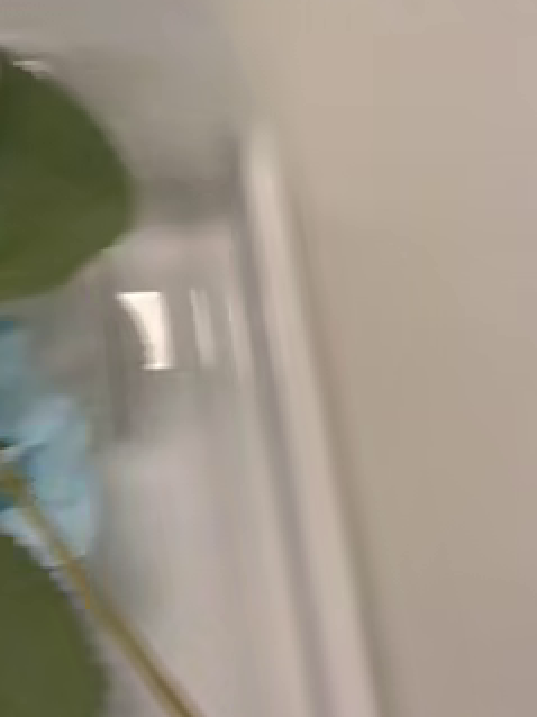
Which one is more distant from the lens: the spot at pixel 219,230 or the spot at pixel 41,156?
The spot at pixel 219,230 is more distant.
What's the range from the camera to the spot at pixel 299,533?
It's 29.5 cm away.
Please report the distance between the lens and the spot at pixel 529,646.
Roughly 32.4 cm from the viewpoint.
